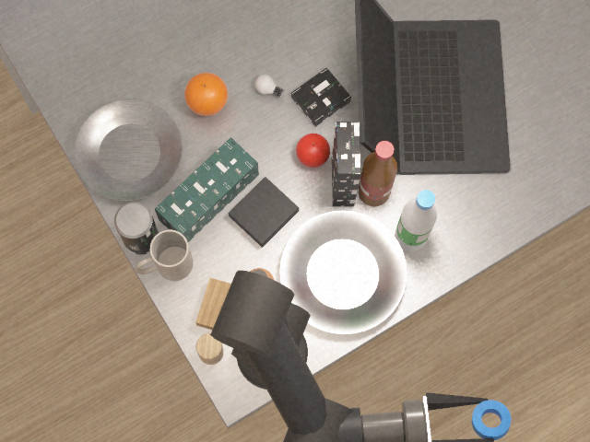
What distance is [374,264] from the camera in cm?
208.2

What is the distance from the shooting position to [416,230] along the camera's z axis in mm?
1960

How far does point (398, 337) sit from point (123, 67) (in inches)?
38.52

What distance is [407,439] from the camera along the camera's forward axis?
5.890ft

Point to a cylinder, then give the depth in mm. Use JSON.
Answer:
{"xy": [209, 349], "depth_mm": 1978}

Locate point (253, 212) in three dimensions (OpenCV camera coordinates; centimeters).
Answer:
(-7.6, -1.6, 208.5)

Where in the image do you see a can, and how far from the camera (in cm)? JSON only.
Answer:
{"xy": [135, 226], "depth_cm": 197.4}

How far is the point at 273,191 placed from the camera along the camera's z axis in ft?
6.879

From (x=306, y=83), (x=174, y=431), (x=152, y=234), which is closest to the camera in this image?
(x=152, y=234)

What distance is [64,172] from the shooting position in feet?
9.319

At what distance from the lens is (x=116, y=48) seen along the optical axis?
219.8 centimetres

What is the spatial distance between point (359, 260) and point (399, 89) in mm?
340

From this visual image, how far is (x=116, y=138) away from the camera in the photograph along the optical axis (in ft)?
7.031

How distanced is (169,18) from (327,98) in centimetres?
35.2

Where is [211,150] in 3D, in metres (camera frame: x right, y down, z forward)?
(-0.156, -0.132, 2.143)

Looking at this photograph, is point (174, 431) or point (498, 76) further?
point (174, 431)

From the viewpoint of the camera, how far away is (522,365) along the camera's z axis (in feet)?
8.925

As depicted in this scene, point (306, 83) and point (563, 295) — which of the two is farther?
point (563, 295)

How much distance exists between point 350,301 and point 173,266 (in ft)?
1.078
